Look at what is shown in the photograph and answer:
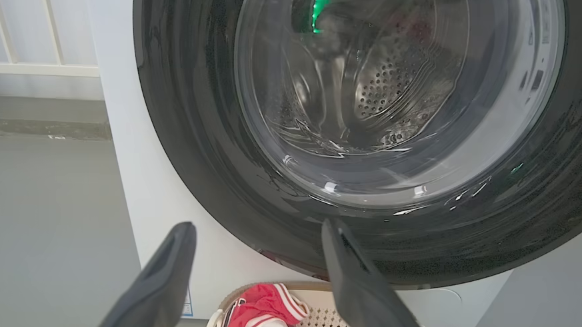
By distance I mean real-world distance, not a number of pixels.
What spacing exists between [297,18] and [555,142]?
294 millimetres

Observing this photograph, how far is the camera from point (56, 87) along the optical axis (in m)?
1.160

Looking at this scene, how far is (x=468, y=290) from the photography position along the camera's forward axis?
527 millimetres

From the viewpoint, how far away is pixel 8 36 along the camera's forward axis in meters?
1.011

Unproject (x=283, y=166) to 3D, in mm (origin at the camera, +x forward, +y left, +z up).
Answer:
(401, 10, -4)

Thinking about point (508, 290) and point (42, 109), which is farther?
point (42, 109)

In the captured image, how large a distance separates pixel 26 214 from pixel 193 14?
30.22 inches

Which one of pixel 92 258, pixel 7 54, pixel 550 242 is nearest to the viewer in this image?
pixel 550 242

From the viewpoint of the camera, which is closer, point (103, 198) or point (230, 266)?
point (230, 266)

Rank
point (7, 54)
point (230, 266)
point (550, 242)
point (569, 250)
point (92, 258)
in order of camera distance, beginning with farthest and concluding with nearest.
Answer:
point (7, 54)
point (569, 250)
point (92, 258)
point (230, 266)
point (550, 242)

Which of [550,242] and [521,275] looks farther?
[521,275]

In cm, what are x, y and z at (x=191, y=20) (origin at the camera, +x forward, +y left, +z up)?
(30.5, 9.2, 13.2)

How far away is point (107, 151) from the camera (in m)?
1.046

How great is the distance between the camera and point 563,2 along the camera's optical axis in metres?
0.299

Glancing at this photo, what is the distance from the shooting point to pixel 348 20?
360 millimetres

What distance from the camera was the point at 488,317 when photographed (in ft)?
2.072

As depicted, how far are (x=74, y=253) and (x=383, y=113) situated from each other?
674 millimetres

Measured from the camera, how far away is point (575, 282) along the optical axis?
73.0 centimetres

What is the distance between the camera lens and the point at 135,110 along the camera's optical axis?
0.368 metres

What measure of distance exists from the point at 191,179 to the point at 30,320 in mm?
445

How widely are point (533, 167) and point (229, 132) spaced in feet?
1.080

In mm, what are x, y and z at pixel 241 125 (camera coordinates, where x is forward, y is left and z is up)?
(375, 56, 42)

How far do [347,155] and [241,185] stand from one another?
0.143 metres
